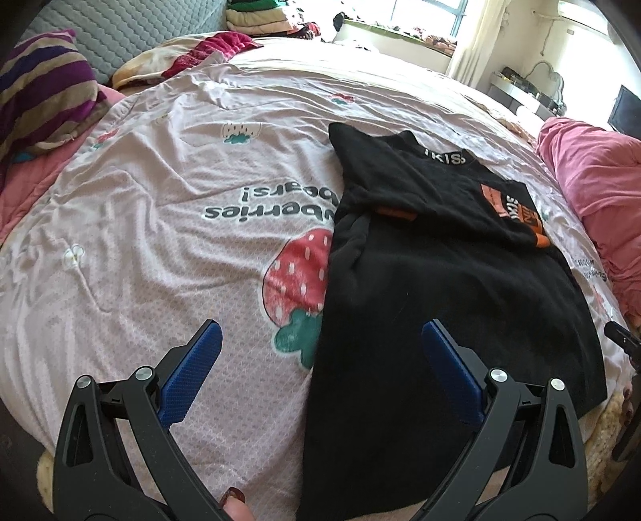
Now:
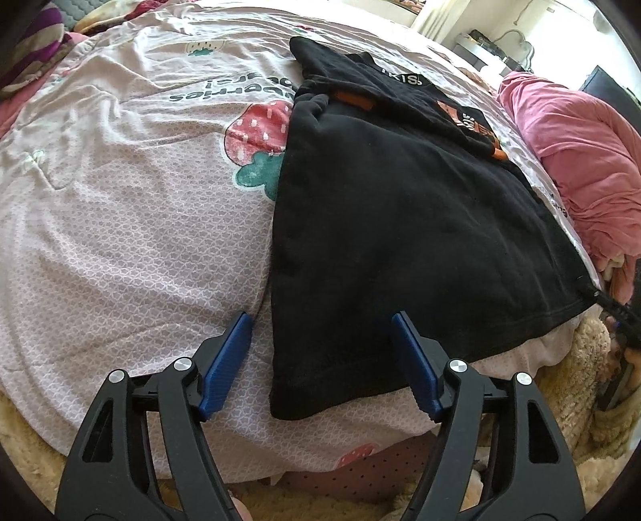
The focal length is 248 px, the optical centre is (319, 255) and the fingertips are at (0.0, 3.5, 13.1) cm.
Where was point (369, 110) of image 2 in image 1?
[411, 222]
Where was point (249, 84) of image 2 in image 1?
[287, 201]
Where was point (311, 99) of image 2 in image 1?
[350, 233]
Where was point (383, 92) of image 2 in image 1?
[426, 198]
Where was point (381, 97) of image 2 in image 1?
[423, 211]
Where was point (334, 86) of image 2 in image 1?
[374, 203]
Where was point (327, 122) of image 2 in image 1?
[365, 279]
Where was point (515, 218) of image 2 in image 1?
[549, 330]
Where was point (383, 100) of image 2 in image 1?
[426, 213]
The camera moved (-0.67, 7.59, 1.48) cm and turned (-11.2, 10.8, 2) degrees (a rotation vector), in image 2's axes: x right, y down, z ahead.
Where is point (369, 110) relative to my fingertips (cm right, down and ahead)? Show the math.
In image 1: (411, 222)
Lens distortion: too large to triangulate
Depth by eye: about 22.9 cm
Right of the camera: about 5.4 cm
Down from the camera: about -15.6 cm
Offset = (right, down, depth) - fingertips = (5.4, -15.6, 22.9) - (0.0, 3.5, 13.1) = (5.4, -19.1, 9.8) cm
Is that point where the fingertips would close? no
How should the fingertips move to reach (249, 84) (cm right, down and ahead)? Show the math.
In image 1: (287, 201)
Lens distortion: too large to triangulate
Depth by eye: about 19.8 cm
Right of the camera: about -7.1 cm
Down from the camera: about -17.3 cm
Offset = (right, down, depth) - fingertips = (-7.1, -17.3, 19.8) - (0.0, 3.5, 13.1) = (-7.1, -20.8, 6.7) cm
Is that point where the fingertips would close? no
